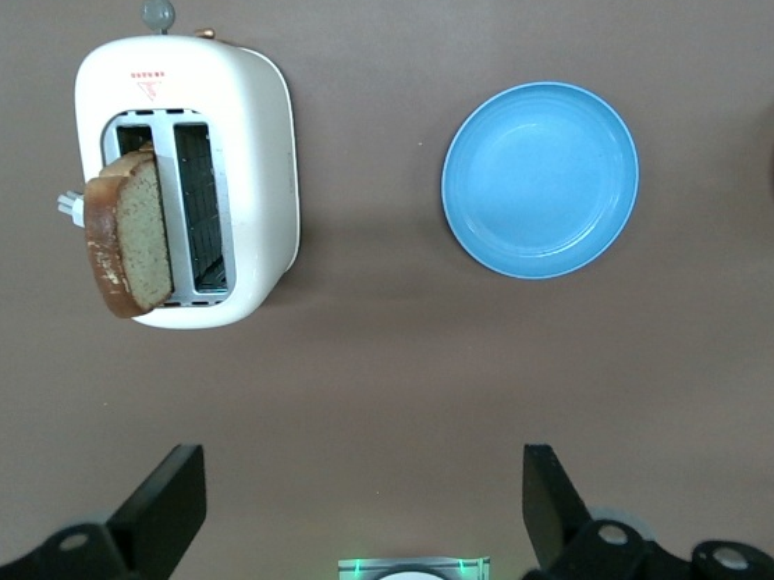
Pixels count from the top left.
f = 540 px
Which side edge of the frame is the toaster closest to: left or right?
left

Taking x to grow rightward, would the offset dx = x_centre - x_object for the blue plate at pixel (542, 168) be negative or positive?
negative

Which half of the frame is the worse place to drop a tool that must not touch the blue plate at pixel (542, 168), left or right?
right

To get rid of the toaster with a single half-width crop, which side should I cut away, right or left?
left

